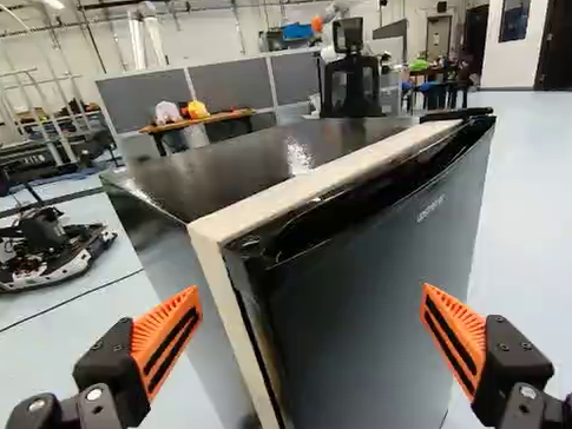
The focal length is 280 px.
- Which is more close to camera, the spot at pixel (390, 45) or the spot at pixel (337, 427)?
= spot at pixel (337, 427)
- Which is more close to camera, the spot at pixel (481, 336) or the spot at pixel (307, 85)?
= spot at pixel (481, 336)
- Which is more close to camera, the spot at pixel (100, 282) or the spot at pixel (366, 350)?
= spot at pixel (366, 350)
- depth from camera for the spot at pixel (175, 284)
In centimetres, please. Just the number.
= 32.8
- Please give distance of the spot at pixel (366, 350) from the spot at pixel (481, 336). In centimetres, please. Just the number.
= 17.7
